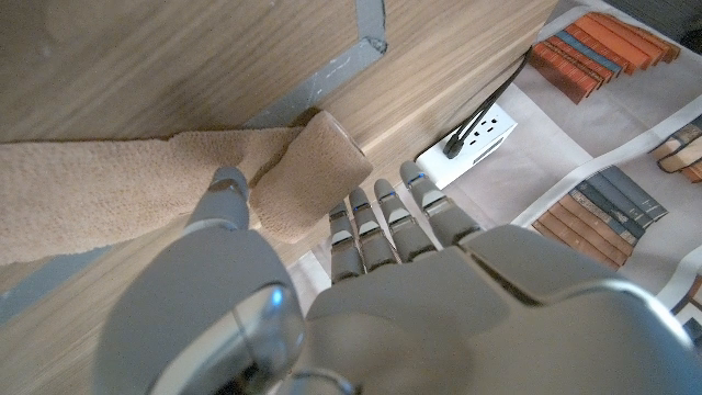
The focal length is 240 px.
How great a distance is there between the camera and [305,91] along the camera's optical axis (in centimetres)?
14.5

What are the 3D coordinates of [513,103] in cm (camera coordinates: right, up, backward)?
(26.0, 14.2, -37.8)

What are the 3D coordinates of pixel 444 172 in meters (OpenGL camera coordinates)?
(0.135, 0.038, -0.333)

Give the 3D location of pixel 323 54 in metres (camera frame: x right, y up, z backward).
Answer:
(-0.012, 0.074, -0.133)

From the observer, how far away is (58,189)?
103 mm

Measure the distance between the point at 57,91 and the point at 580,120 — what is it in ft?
1.701

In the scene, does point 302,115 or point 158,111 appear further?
point 302,115

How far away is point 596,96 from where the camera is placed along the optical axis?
0.341 meters

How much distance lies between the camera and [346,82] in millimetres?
158

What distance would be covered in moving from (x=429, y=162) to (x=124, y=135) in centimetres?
31.6

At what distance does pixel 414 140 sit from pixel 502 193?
188mm

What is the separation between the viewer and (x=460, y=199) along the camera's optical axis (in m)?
0.386

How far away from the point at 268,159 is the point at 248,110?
4.0cm

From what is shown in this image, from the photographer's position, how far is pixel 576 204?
363mm

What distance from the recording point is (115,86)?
9.2cm

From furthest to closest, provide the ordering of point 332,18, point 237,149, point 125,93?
point 237,149 > point 332,18 > point 125,93

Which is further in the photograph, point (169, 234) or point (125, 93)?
point (169, 234)

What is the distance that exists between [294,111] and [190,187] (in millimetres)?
74

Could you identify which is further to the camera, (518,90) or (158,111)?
(518,90)

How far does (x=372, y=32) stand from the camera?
0.140 metres

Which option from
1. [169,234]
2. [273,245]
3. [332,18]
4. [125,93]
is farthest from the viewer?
[273,245]

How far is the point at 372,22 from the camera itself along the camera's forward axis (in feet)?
0.444

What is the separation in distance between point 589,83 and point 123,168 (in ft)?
1.679
